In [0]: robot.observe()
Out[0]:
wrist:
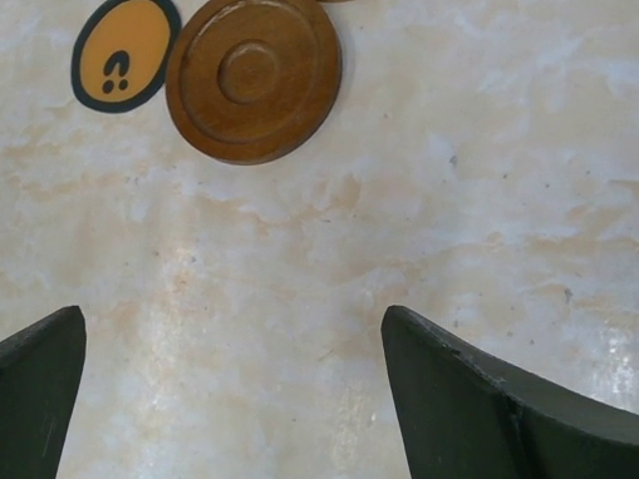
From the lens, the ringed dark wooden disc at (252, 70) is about 322 mm away.
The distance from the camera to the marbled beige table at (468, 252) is 286 mm.
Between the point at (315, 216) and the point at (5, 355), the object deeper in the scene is the point at (315, 216).
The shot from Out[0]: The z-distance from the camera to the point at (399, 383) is 137 mm.
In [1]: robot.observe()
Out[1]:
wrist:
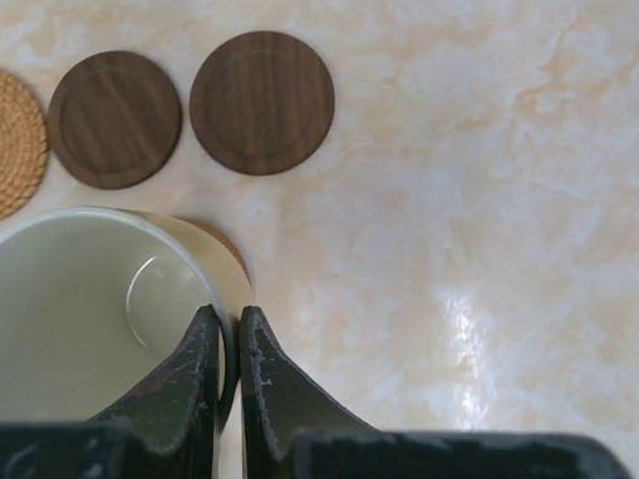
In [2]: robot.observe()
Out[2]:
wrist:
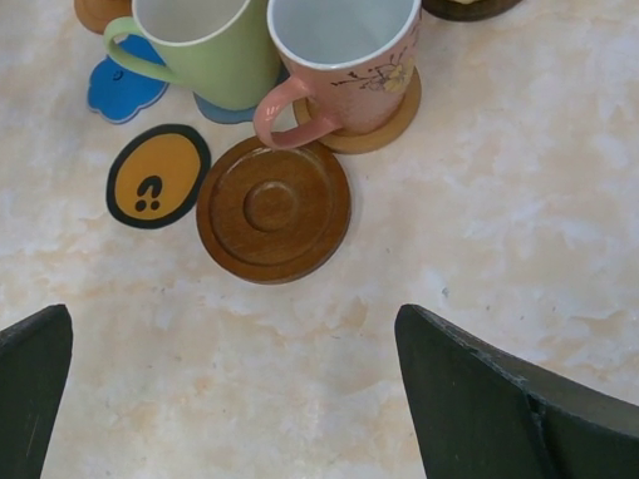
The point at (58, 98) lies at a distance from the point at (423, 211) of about 325 mm.
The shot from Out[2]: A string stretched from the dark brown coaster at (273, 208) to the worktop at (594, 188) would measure 201 mm.
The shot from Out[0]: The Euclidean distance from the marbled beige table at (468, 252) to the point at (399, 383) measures 161 mm.
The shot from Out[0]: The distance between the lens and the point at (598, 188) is 275 mm.
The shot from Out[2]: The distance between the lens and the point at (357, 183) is 382 mm.
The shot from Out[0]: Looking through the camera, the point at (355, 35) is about 313 mm away.
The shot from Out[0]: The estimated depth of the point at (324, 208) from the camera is 307 mm.
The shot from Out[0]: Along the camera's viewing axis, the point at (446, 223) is 290 mm out.
